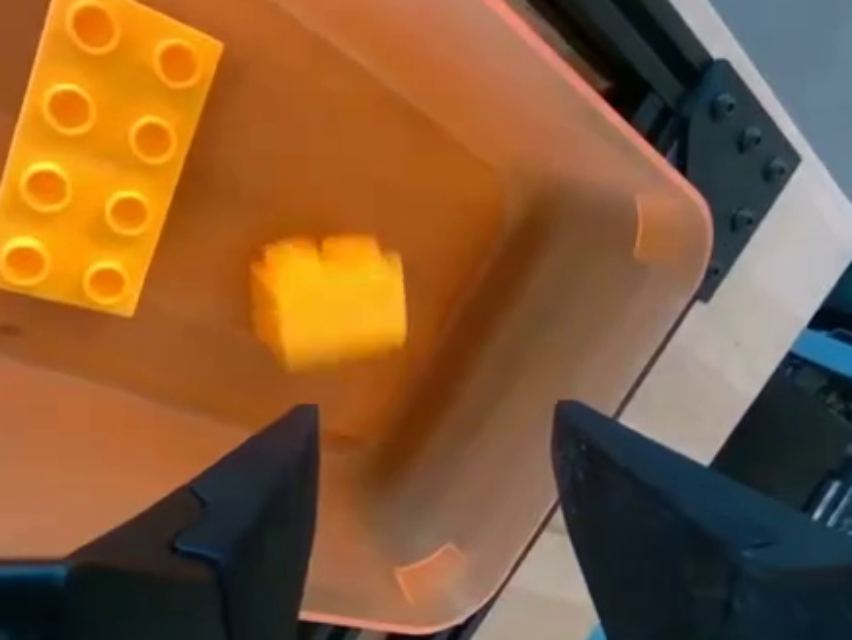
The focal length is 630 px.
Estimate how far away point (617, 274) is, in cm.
17.3
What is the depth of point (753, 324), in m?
0.29
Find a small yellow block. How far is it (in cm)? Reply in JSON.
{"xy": [328, 303], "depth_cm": 15.6}
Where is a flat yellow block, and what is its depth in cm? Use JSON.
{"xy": [98, 168], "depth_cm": 12.8}
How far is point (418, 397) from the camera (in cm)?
21.6
